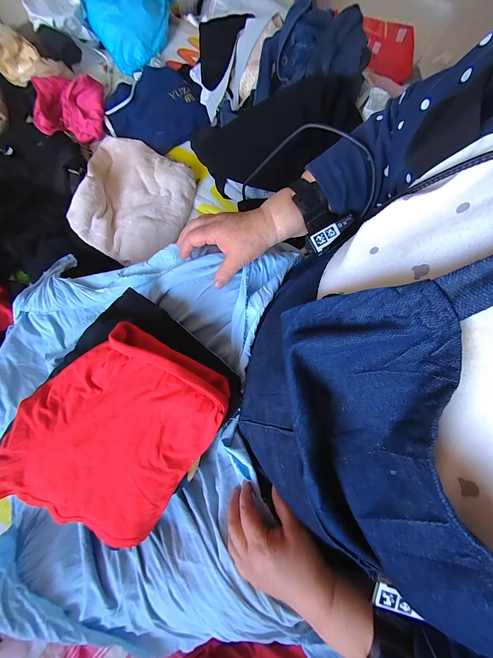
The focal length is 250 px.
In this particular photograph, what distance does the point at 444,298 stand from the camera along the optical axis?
0.140 m

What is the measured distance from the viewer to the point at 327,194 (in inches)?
12.84

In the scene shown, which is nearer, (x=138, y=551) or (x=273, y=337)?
(x=273, y=337)

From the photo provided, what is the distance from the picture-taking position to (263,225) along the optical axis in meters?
0.336

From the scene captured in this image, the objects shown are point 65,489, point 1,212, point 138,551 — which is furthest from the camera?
point 1,212

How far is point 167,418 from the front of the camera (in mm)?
329

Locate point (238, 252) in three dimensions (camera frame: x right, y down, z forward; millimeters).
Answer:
(-11, -107, 346)

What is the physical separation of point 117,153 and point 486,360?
0.851 metres

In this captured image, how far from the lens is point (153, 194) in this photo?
0.625m

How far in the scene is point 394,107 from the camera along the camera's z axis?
11.23 inches

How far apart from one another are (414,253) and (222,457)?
1.245ft

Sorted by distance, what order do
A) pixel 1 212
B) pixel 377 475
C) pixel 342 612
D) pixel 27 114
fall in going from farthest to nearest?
1. pixel 27 114
2. pixel 1 212
3. pixel 342 612
4. pixel 377 475

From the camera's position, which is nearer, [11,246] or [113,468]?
[113,468]

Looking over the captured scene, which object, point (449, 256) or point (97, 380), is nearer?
point (449, 256)

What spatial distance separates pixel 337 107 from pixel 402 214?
0.519 meters

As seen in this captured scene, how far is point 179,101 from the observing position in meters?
0.681

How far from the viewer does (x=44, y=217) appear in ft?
1.880

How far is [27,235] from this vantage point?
0.576 meters

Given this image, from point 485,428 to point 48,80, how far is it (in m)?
1.061

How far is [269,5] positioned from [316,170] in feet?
3.714

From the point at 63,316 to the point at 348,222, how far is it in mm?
557

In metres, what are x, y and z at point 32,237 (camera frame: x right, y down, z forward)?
(-0.497, -0.212, 0.577)

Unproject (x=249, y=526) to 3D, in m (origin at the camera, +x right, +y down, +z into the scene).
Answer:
(0.004, 0.245, 0.306)
